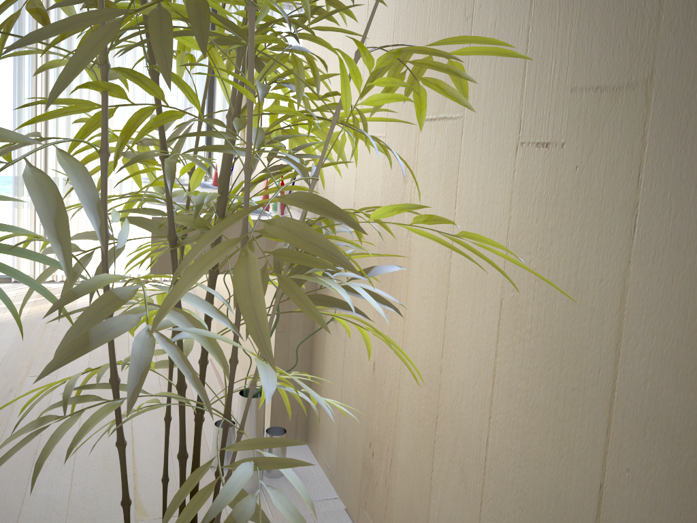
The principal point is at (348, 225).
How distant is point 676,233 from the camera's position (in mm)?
721

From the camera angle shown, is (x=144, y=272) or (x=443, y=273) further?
(x=144, y=272)

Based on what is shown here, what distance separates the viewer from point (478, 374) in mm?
1108

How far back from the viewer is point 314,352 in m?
2.02

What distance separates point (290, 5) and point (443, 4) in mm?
1314

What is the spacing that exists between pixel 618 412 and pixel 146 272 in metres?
3.90

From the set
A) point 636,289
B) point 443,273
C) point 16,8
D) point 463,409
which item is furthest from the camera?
point 16,8

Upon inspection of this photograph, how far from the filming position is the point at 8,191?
1301cm

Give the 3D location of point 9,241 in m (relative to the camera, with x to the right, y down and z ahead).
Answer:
(-7.39, 0.35, 13.15)

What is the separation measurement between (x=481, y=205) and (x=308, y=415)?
124 centimetres

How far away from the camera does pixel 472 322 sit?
113 cm

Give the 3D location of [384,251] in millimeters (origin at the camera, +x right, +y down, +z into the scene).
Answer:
(90, 66, 1512)

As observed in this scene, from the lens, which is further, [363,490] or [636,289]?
[363,490]

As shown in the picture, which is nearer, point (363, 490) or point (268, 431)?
point (363, 490)

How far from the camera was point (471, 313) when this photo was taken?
3.72ft

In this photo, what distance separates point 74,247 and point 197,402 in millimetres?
253

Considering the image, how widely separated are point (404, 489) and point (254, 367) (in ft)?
3.30

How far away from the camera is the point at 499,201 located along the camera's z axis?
106 centimetres

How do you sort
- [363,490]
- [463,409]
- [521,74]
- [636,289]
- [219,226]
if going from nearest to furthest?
1. [219,226]
2. [636,289]
3. [521,74]
4. [463,409]
5. [363,490]

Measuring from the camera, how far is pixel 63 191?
4.00 meters

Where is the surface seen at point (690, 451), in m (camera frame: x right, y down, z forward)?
(0.40, 0.26, 0.70)

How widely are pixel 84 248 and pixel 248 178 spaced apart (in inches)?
150

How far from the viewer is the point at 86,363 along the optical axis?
8.77 ft
